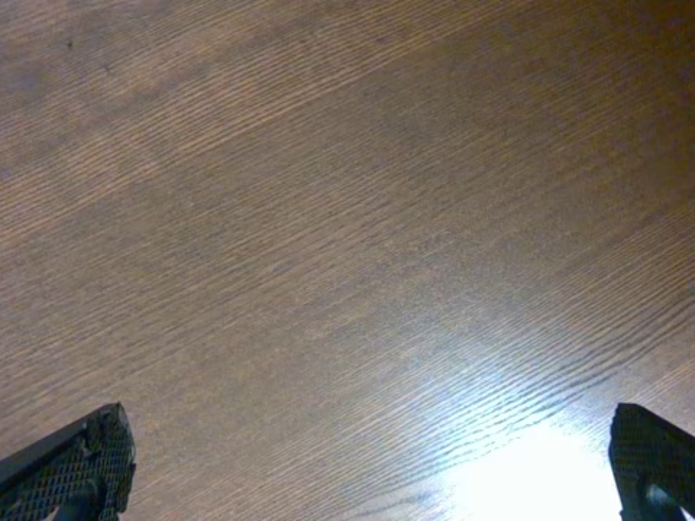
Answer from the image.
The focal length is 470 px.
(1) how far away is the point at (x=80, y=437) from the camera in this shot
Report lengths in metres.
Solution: 0.08 m.
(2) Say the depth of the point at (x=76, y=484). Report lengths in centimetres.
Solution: 8 cm.
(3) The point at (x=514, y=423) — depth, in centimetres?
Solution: 33 cm.
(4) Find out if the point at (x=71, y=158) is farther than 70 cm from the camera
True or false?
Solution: False.
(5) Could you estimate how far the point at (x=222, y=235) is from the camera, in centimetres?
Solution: 30 cm.
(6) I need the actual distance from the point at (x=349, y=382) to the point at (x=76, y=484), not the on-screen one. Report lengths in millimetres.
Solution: 242 mm.
